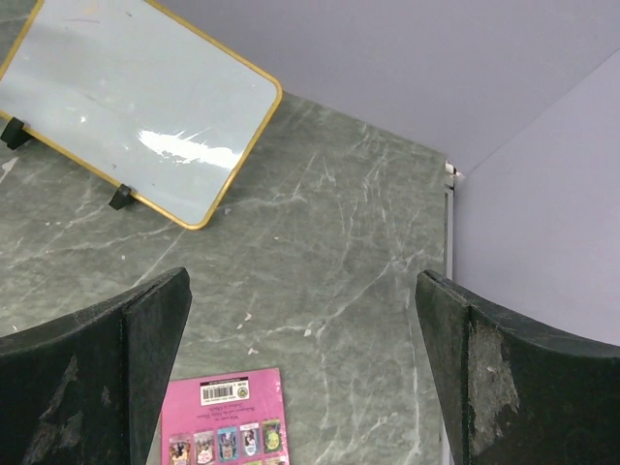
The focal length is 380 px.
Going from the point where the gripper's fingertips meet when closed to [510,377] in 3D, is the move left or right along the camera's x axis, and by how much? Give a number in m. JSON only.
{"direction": "right", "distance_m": 0.045}

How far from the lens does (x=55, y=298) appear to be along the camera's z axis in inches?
16.14

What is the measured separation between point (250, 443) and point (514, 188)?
1.627ft

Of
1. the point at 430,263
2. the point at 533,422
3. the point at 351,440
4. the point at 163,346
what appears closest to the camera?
the point at 533,422

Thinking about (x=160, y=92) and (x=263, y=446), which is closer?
(x=263, y=446)

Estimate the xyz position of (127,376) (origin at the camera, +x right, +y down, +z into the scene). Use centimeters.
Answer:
(-4.8, 3.7, 9.6)

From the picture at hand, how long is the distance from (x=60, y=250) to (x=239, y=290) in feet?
0.684

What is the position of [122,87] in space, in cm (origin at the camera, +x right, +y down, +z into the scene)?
(-23.2, -16.9, 45.0)

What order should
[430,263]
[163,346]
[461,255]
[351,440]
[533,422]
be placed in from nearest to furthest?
[533,422]
[163,346]
[351,440]
[430,263]
[461,255]

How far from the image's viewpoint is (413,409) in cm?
48.4

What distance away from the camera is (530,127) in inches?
22.76

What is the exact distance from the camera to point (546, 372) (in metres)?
0.069

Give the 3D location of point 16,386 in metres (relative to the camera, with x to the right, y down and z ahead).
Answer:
(-0.048, 0.025, 0.060)

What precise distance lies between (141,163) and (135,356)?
41.0 cm

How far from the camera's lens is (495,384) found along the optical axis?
0.287 feet

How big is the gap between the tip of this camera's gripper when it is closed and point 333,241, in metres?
0.402

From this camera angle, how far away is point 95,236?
0.450 meters

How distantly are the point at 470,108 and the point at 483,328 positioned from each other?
1.909ft

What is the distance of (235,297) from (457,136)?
45.7 centimetres

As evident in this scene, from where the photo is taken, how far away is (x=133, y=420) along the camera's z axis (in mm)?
100

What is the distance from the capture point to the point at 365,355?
49.4 cm

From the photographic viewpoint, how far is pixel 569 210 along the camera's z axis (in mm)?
456

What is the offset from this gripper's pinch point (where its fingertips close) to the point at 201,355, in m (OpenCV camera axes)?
(-0.129, 0.126, 0.283)

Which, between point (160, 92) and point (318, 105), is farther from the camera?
point (318, 105)

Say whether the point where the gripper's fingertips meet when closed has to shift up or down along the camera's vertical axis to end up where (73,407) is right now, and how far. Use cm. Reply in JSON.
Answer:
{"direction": "down", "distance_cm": 1.8}

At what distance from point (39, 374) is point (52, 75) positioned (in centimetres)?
50.9

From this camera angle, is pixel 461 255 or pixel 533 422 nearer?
pixel 533 422
